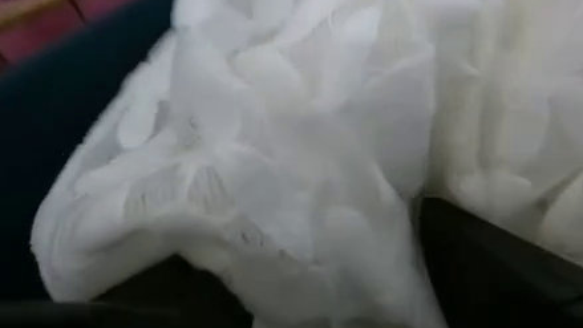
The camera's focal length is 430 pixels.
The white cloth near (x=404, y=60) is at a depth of 80 mm.
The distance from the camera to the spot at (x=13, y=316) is 36 mm.
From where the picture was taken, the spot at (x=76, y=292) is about 81 mm away.
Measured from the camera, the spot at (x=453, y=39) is 85 mm away.
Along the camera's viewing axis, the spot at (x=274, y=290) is 80 mm out.
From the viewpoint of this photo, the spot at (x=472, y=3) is 86 mm away.
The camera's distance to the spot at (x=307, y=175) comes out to 78 mm.
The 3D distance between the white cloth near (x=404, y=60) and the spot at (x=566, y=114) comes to 37 mm.
